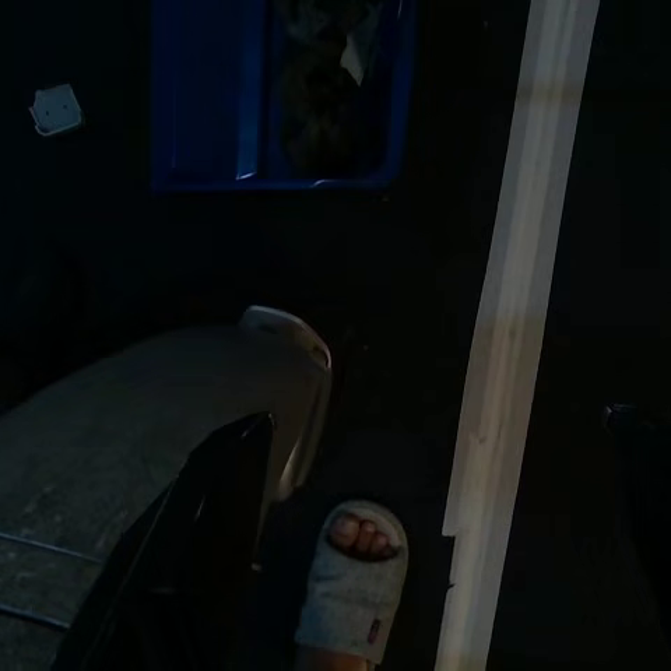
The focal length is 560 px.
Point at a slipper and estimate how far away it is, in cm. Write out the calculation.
Location: (352, 600)
Opposite edges: (312, 567), (400, 590)
Size in the image = √((400 − 312)² + (590 − 567)²) = 91 px
Actual size ≈ 9.6 cm
Distance from the camera = focal length × actual size / size in the image = 560 × 9.6 / 91 = 59.1 cm
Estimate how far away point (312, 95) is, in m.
0.493
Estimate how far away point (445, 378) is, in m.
0.581
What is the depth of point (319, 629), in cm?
56.8
